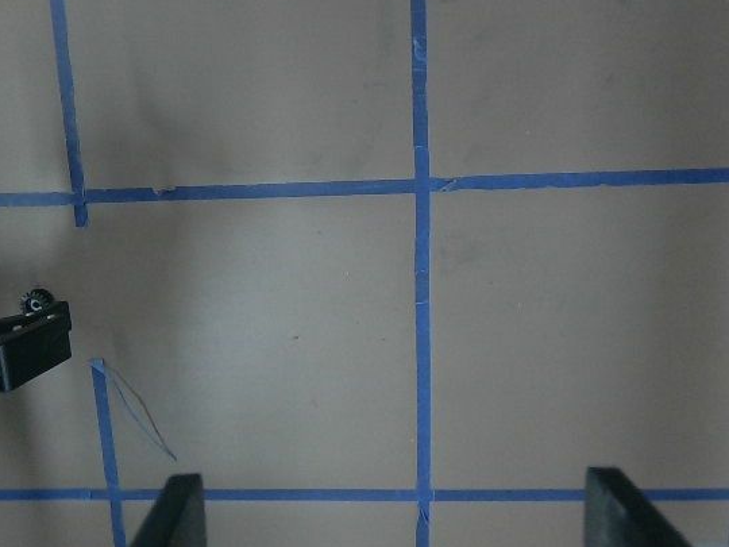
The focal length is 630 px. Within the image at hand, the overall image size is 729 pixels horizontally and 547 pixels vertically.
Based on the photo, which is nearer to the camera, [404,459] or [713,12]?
[713,12]

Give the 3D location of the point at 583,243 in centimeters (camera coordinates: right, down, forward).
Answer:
(15.3, -2.1, 44.4)

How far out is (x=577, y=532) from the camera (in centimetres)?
49.8

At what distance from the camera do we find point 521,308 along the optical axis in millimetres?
456

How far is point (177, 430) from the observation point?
0.486 meters

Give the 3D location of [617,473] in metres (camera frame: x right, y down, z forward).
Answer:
(0.057, 0.045, 0.143)

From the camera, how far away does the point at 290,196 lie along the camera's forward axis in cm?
44.1

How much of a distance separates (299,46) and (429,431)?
0.294 m

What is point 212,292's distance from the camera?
45.9 centimetres

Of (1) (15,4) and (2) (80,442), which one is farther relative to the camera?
(2) (80,442)

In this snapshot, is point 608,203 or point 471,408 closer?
point 608,203

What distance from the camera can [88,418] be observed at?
0.485 meters

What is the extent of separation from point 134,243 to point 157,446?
0.530 ft

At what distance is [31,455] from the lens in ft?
1.623

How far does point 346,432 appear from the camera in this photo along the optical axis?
48.3 cm

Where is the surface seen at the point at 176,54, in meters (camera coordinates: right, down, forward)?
(-0.128, -0.149, 0.419)

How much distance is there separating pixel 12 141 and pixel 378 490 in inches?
14.76

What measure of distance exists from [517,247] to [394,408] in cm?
15.0

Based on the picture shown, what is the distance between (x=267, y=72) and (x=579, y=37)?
0.207 metres

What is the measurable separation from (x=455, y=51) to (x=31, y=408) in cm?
41.4

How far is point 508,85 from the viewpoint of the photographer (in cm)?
41.9
